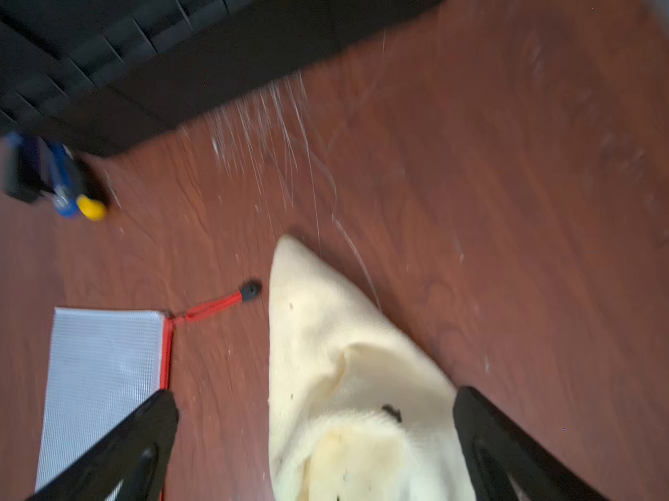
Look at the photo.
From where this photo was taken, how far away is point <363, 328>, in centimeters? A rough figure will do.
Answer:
About 19 cm
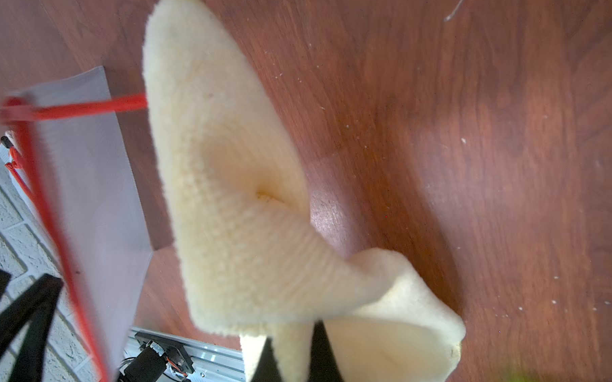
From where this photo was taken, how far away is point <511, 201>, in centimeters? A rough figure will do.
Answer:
About 13 cm
